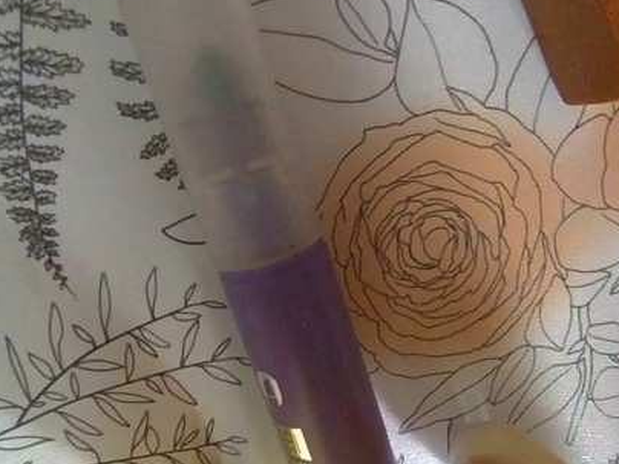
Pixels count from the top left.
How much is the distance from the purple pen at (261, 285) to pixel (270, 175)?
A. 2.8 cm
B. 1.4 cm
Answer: B. 1.4 cm
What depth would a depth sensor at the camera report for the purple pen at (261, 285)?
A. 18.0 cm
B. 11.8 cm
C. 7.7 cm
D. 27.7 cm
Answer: C. 7.7 cm
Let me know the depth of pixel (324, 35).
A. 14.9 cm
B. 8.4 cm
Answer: B. 8.4 cm
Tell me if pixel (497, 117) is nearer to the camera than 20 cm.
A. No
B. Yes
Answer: B. Yes
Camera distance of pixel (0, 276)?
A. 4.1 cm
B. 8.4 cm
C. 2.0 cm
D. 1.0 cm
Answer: B. 8.4 cm
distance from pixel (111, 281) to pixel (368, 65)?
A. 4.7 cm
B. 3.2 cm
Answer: A. 4.7 cm
